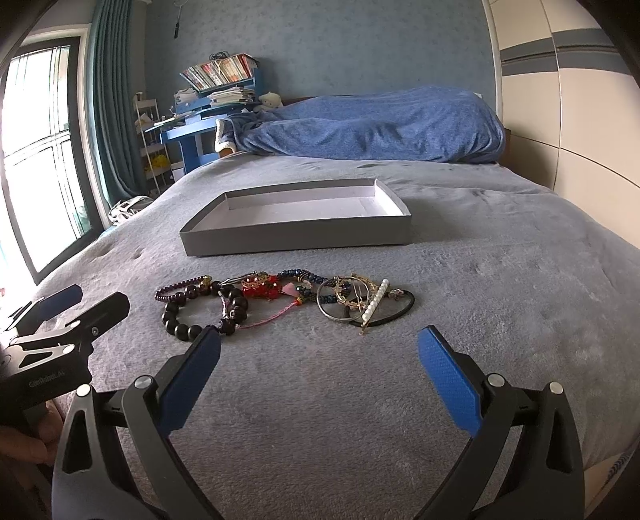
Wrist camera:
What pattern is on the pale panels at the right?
They have dark grey horizontal stripes across them.
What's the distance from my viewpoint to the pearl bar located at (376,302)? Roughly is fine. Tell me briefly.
20 centimetres, roughly.
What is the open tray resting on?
The grey bed cover
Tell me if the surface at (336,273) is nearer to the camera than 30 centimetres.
yes
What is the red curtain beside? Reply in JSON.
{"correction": "the curtain is teal, not red", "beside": "the window"}
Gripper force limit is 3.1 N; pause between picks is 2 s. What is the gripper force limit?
3.1 N
